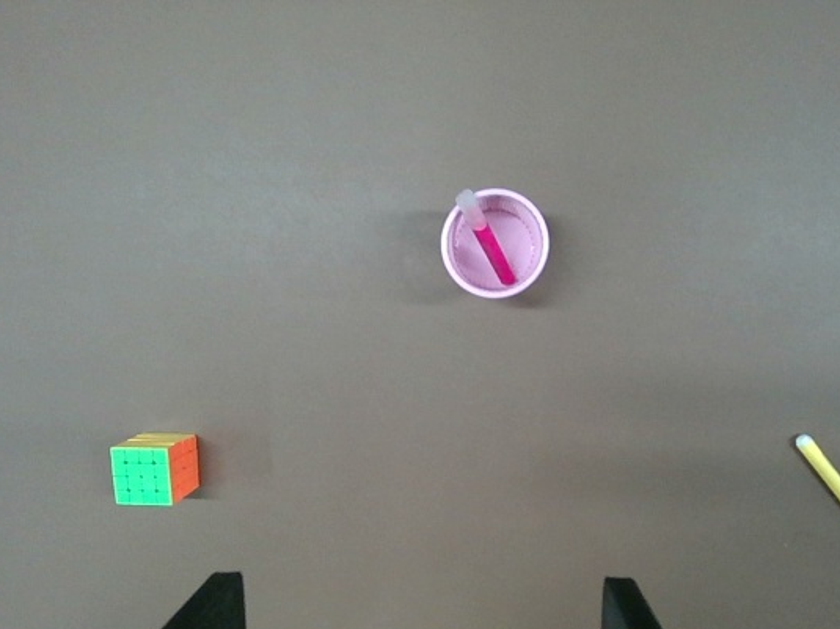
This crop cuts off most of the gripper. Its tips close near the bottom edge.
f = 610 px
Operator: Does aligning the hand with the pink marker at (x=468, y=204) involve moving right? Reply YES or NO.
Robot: YES
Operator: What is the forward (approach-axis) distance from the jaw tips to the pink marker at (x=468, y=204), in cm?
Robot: 34.6
